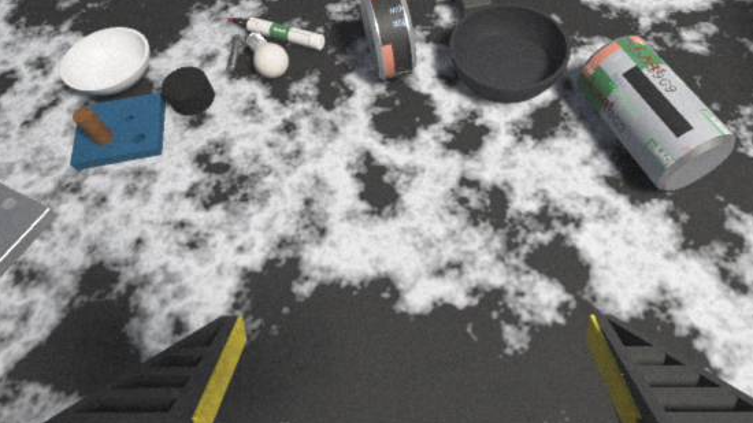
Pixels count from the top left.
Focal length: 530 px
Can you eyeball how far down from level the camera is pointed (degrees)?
62 deg
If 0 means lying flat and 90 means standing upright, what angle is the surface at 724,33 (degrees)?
0 deg
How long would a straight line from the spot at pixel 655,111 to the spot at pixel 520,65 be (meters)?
0.145m
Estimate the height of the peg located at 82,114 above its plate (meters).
0.035m
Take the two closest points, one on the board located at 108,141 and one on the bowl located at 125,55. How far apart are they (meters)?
0.007m
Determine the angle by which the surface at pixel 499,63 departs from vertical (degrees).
90 deg
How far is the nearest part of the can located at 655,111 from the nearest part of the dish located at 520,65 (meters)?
0.013m
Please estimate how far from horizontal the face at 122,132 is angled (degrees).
0 deg
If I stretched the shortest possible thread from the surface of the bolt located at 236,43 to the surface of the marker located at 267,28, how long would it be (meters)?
0.012m
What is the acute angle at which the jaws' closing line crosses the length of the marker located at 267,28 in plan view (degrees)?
21 deg
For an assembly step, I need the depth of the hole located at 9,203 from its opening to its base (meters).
0.004m
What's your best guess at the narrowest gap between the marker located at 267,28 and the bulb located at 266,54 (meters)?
0.012m
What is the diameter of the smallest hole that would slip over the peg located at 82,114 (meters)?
0.017m
